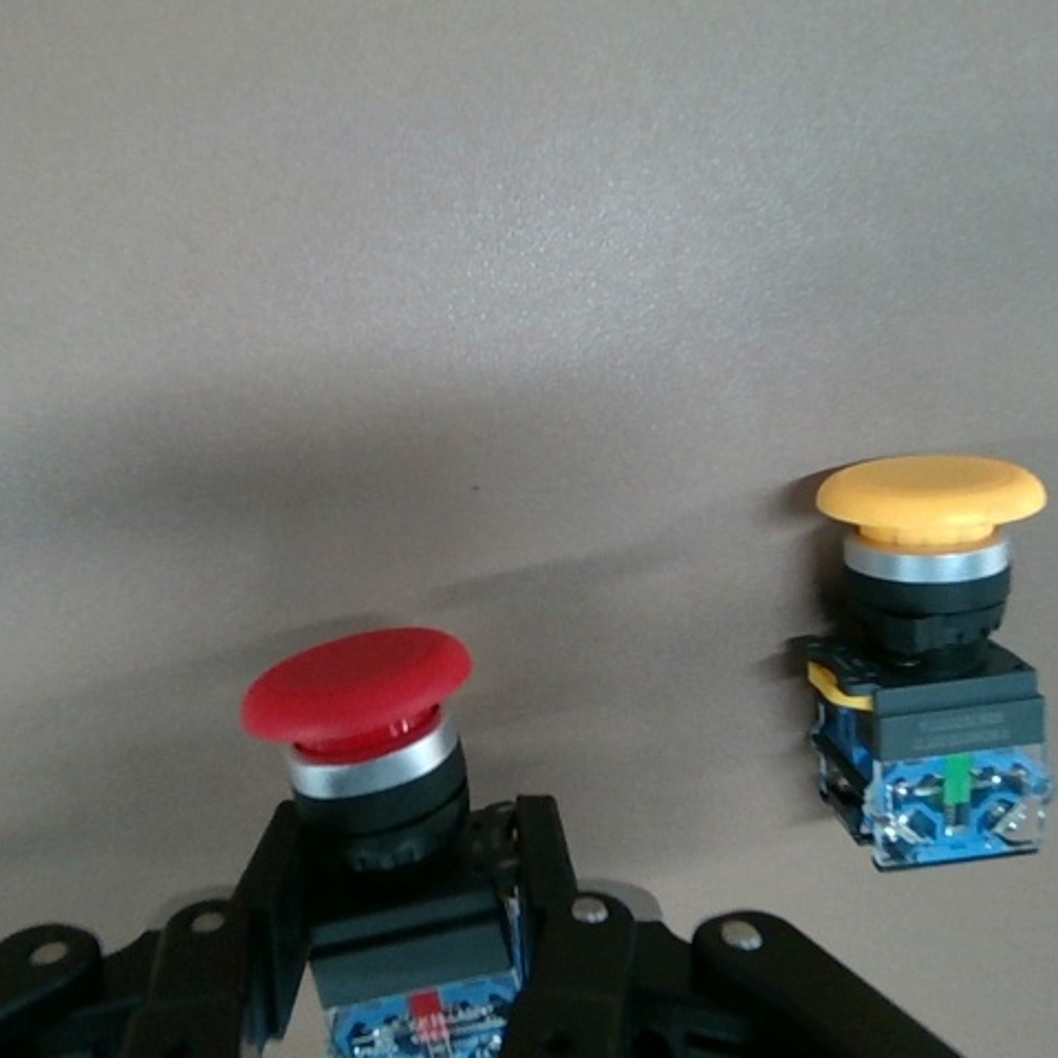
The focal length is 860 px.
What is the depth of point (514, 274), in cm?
17.3
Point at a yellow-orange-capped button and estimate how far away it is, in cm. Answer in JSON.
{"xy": [911, 501], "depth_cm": 15.8}
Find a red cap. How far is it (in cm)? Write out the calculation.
Position in the image: (351, 699)
Edge pixels: (248, 729), (470, 666)
Apparent size = sqrt((470 - 248)**2 + (729 - 666)**2) = 231 px
Actual size ~ 3.9 cm
Distance from the camera = focal length * actual size / apparent size = 860 * 3.9 / 231 = 14.5 cm
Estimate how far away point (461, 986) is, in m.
0.137
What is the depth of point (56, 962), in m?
0.105
